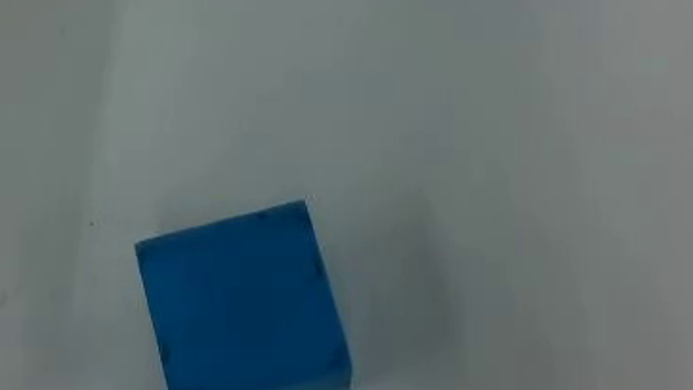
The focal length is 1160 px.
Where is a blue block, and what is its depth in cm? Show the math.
Position in the image: (243, 312)
Edge pixels: (157, 339), (331, 294)
Span in the image = √((331 − 157)² + (339 − 294)²) = 180 px
Actual span ≈ 4.8 cm
Depth = focal length × actual span ÷ span in the image = 1160 × 4.8 ÷ 180 = 30.9 cm
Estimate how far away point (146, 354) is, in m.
0.358
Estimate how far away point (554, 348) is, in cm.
35.2
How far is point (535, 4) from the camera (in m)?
0.383
